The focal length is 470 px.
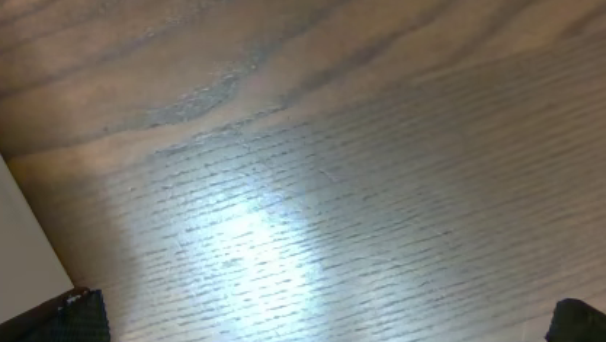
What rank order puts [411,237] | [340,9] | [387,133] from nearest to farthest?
[340,9] → [387,133] → [411,237]

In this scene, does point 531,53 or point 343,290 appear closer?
point 531,53

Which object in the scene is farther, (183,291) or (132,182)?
(183,291)

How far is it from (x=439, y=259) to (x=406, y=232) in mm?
24

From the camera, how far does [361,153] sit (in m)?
0.218

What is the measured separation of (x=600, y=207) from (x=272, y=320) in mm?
177

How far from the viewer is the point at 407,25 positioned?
0.640 feet

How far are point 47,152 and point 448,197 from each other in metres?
0.190

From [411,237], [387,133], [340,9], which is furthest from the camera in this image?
[411,237]

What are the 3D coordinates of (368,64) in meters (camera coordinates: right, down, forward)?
(0.029, -0.046, 0.202)

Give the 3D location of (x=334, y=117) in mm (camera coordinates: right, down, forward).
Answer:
(15, -24, 212)

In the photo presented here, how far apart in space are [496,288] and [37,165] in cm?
23.6

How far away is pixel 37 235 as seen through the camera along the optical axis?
0.233 metres

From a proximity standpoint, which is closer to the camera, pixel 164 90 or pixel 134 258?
pixel 164 90

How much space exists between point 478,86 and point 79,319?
17.7cm

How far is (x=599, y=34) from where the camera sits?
19.3cm

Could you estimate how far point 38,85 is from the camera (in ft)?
0.690

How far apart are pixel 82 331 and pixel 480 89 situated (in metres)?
0.178

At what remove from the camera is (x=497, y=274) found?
9.48 inches

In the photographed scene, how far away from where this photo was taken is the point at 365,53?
0.200 m

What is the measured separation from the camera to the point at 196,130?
216 mm

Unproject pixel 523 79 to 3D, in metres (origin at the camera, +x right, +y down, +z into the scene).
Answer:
(0.098, -0.040, 0.202)

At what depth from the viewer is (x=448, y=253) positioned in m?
0.237
